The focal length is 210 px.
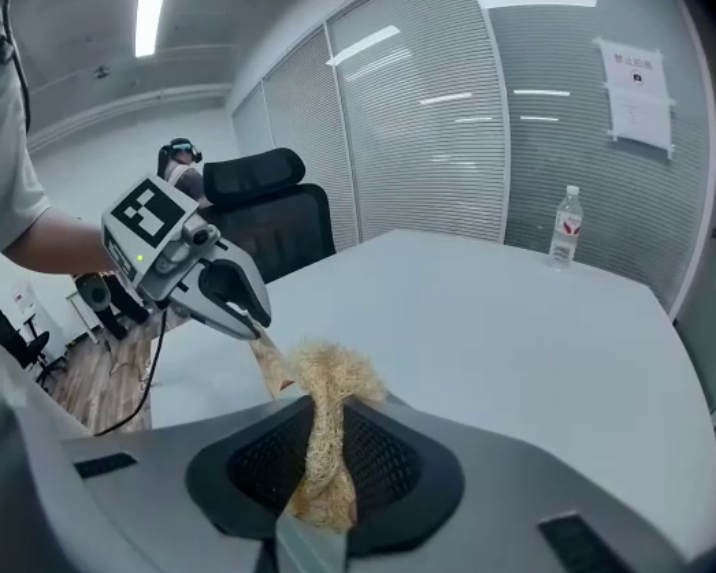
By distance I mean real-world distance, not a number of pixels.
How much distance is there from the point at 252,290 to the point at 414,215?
1.180 m

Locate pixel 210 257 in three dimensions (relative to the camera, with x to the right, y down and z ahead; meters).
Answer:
(-0.153, -0.033, 0.185)

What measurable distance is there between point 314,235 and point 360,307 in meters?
0.385

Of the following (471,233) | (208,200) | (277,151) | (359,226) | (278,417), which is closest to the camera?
(278,417)

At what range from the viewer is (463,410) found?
7.28 inches

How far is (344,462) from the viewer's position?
0.288 ft

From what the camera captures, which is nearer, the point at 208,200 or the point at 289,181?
the point at 208,200

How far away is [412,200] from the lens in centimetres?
117.6

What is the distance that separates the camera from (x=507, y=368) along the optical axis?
0.222 m

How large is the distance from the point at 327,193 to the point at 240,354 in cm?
153.0

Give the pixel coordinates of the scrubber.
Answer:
(323, 391)

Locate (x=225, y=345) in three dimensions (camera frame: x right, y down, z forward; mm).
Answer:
(-225, 99, 301)

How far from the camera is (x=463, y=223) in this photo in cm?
105.6

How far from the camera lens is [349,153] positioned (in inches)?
50.42

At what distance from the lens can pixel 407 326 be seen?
0.319 m

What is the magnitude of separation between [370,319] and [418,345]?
0.306 ft

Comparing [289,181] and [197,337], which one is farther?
[289,181]

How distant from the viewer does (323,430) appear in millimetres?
93
